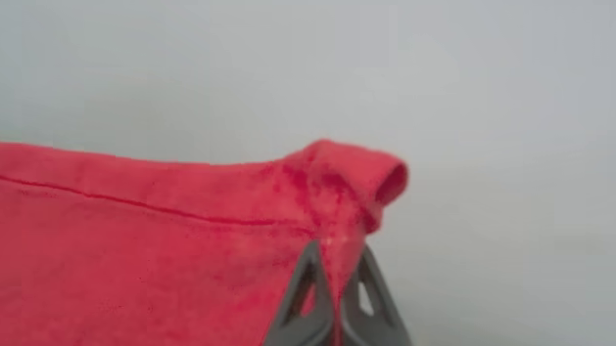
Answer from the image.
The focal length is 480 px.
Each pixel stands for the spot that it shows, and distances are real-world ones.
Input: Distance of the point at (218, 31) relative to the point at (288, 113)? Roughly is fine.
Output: 4 inches
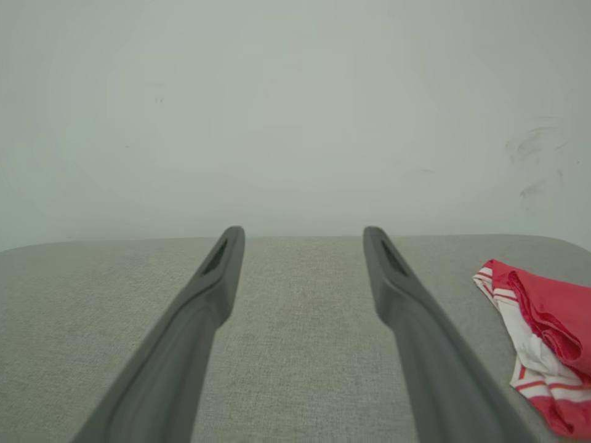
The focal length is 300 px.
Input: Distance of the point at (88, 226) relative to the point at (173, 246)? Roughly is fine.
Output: 17 inches
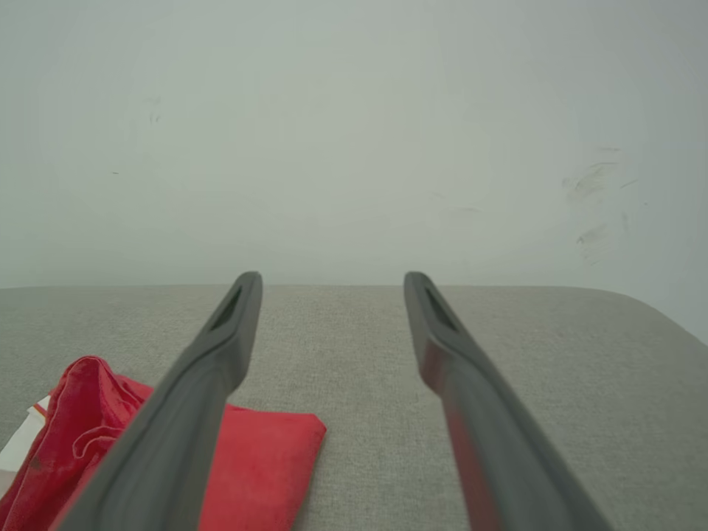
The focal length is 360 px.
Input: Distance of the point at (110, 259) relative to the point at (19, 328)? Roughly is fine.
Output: 13 inches
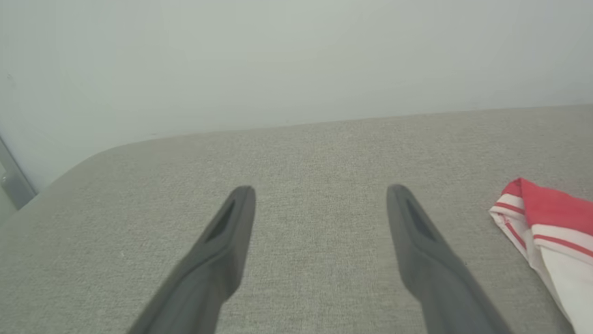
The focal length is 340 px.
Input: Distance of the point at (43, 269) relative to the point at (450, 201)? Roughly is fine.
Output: 14 inches
